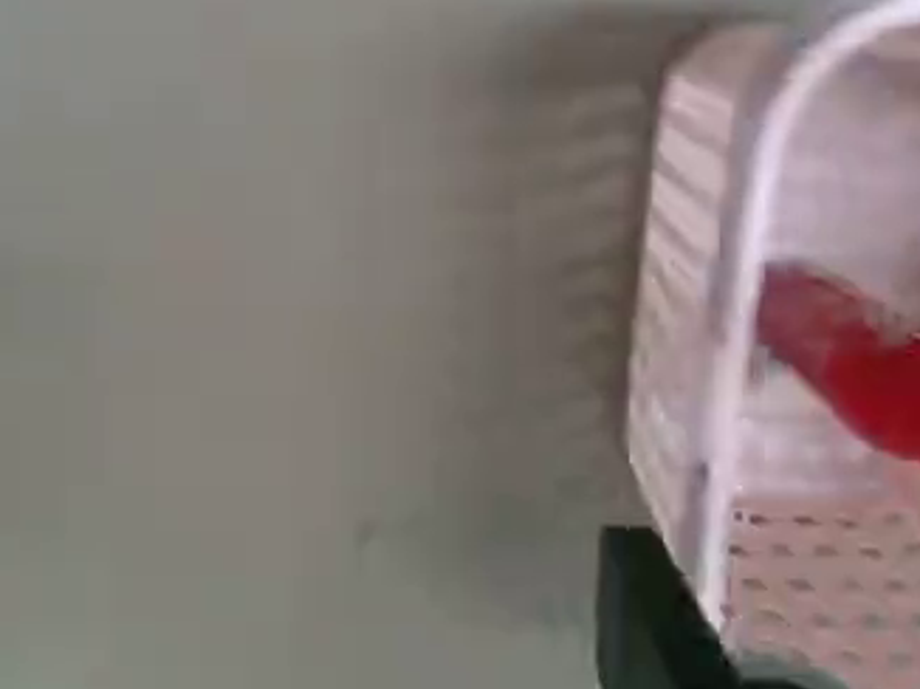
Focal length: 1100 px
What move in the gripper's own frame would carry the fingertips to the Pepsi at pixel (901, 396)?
right: 21.3 centimetres, down: 6.0 centimetres, forward: 24.8 centimetres

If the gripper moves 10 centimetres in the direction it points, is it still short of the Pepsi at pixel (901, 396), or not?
yes

